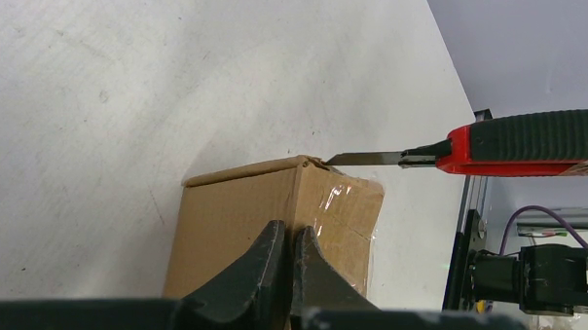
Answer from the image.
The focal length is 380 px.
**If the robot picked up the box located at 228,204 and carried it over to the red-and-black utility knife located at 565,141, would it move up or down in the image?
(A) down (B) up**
(B) up

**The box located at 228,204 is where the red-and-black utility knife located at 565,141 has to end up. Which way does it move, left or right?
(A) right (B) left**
(B) left

